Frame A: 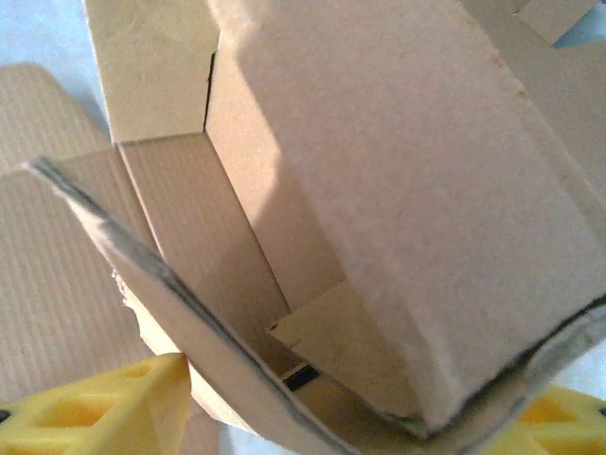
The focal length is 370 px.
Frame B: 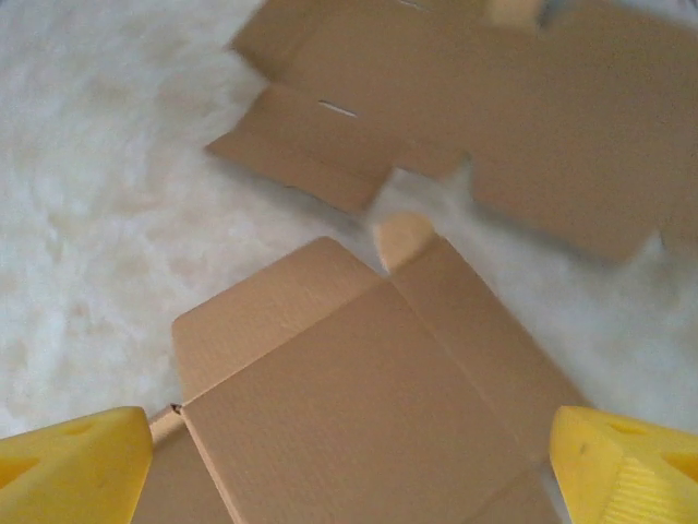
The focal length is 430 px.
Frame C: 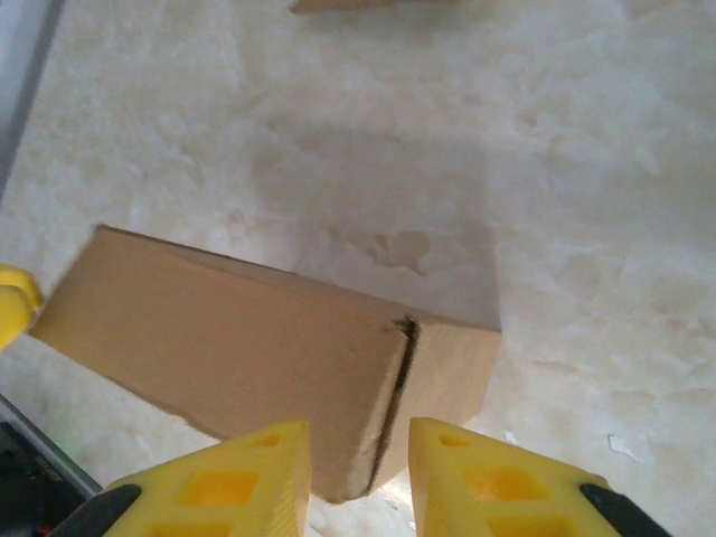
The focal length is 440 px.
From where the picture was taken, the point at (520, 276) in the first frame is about 2.4 inches away.
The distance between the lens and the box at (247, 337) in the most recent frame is 5.5 inches.
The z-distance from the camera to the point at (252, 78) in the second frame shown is 16.2 inches.
